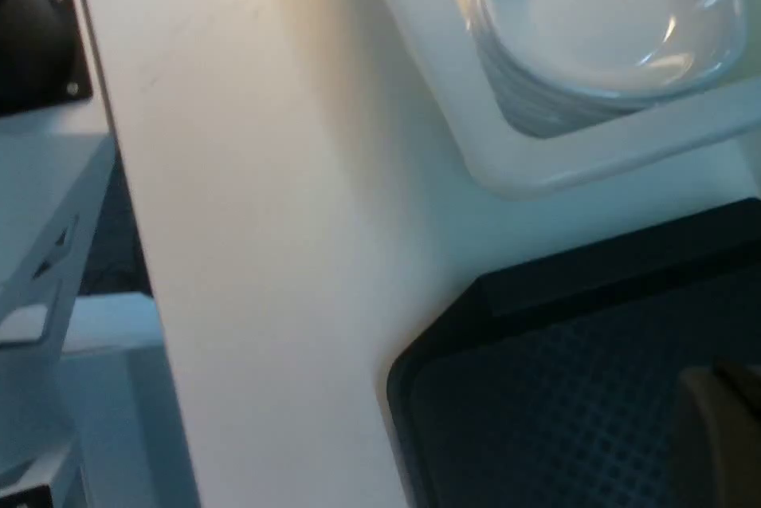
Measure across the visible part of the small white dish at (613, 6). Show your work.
True size ≈ 12.3 cm
Edges: (488, 16), (743, 16)
Size in pixels = 743 − 488 = 255 px
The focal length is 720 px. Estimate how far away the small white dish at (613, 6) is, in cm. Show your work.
Distance from the camera = focal length × true size ÷ size in pixels = 720 × 12.3 ÷ 255 = 34.7 cm
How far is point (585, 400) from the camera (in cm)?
41.8
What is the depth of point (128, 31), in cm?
47.8
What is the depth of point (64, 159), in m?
0.467
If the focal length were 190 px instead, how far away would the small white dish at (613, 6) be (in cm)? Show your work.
Distance from the camera = focal length × true size ÷ size in pixels = 190 × 12.3 ÷ 255 = 9.2 cm
